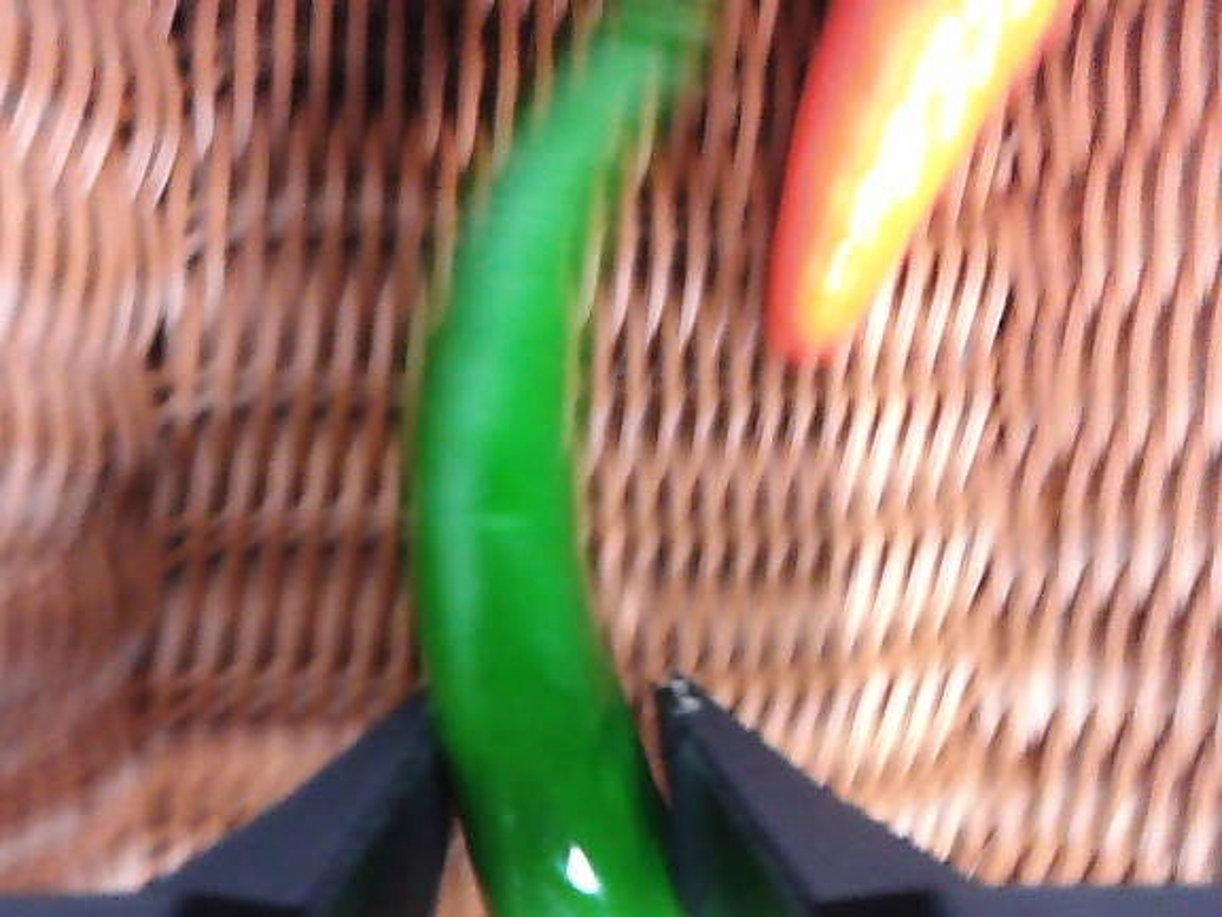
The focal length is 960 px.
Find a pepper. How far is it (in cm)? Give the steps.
Location: (909, 75)
Edge pixels: (801, 98), (938, 188)
Size in the image = √((938 − 801)² + (188 − 98)²) = 164 px
Real size ≈ 2.5 cm
Distance = focal length × real size ÷ size in the image = 960 × 2.5 ÷ 164 = 14.6 cm
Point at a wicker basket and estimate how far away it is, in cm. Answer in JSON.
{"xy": [164, 223], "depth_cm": 14.4}
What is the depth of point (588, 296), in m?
0.157
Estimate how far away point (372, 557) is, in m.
0.152
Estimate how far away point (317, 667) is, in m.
0.151
